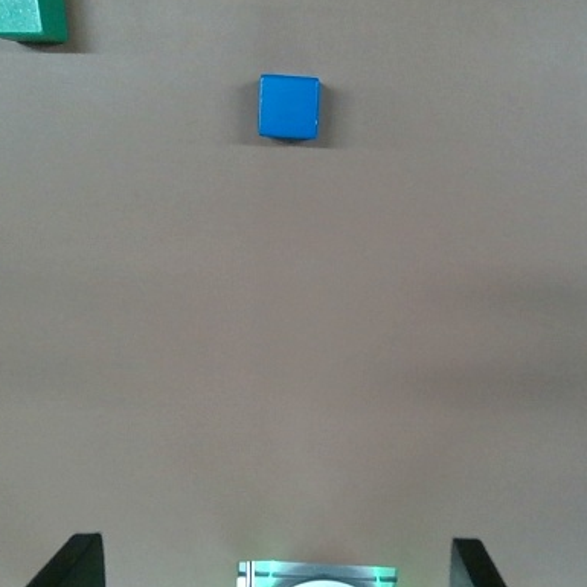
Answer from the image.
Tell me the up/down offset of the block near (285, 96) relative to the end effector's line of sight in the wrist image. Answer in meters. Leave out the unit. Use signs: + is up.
+0.222
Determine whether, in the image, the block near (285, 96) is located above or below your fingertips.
above
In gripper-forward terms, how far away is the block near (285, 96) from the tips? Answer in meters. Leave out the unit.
0.363
